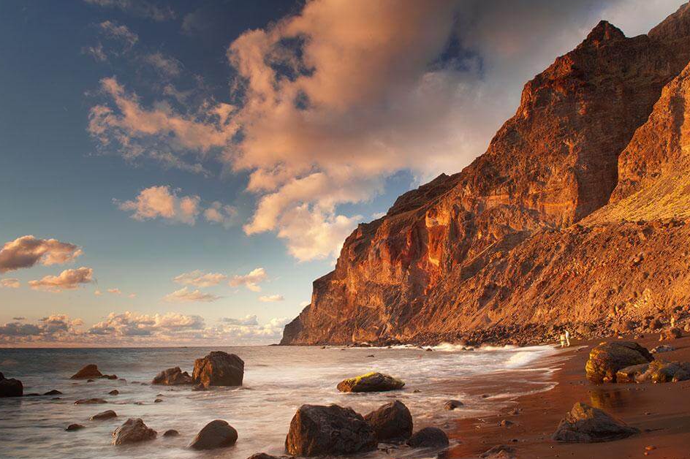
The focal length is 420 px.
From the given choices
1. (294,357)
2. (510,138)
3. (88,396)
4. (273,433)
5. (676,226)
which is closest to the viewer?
(273,433)

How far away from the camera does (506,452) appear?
6.45 m

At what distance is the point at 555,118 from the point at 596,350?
192 feet

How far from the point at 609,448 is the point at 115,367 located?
51.7m

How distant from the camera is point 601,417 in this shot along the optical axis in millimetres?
6633

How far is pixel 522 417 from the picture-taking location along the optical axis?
30.2 feet

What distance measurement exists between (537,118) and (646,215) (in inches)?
1123

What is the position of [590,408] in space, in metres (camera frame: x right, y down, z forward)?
(4.02, 2.92, 6.89)

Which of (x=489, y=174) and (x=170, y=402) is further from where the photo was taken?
(x=489, y=174)

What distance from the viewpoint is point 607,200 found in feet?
178

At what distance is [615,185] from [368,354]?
127ft

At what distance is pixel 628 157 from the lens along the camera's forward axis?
50857mm

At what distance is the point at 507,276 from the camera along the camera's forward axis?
55.5 metres

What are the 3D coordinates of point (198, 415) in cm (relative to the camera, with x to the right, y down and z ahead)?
(-493, 627, 1414)

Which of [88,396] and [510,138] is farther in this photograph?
[510,138]

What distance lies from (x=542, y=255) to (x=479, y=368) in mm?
34355

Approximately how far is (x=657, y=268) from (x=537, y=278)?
16817 mm

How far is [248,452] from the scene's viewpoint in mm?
8915

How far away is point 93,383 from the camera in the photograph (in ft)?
91.8

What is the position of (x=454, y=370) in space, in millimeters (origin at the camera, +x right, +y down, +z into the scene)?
(6061, 7845, 23350)

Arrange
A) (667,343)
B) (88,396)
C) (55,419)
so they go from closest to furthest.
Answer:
1. (55,419)
2. (667,343)
3. (88,396)

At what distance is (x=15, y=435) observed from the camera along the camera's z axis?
12.0m

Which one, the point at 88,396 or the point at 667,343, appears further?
the point at 88,396
